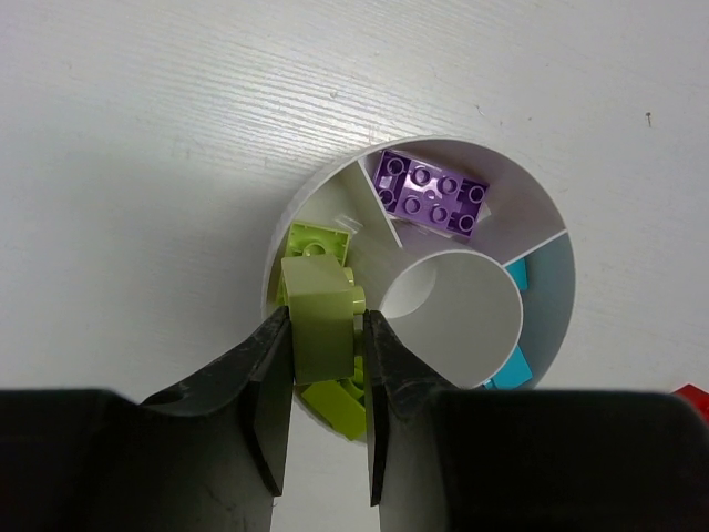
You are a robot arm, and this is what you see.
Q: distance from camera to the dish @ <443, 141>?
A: It's roughly 0.184 metres from the lens.
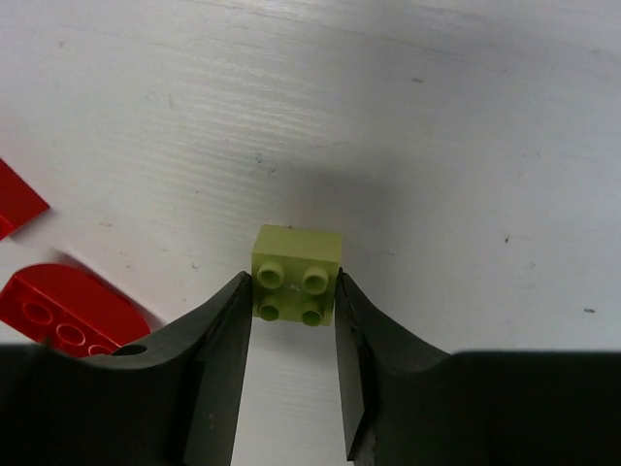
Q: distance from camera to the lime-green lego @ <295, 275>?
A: It's roughly 0.136 metres from the lens.
